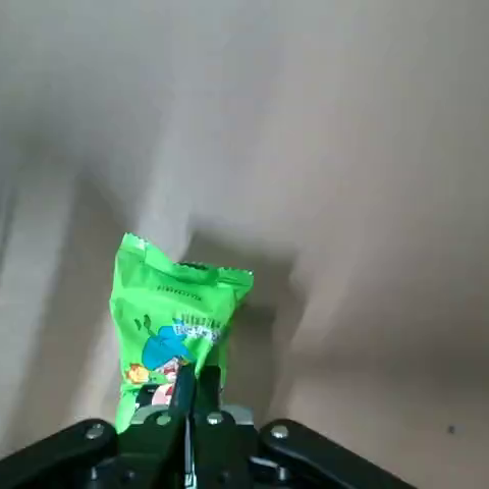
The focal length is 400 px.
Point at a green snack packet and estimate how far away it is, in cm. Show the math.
Position in the image: (172, 310)
Edge pixels: (116, 330), (226, 362)
Apparent span = sqrt((226 - 116)**2 + (362 - 330)**2) = 115 px
Actual span ~ 4.4 cm
Depth = focal length * actual span / apparent span = 400 * 4.4 / 115 = 15.3 cm
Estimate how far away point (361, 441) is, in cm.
16.2
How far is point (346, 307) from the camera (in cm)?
15.8
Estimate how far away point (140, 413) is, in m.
0.112
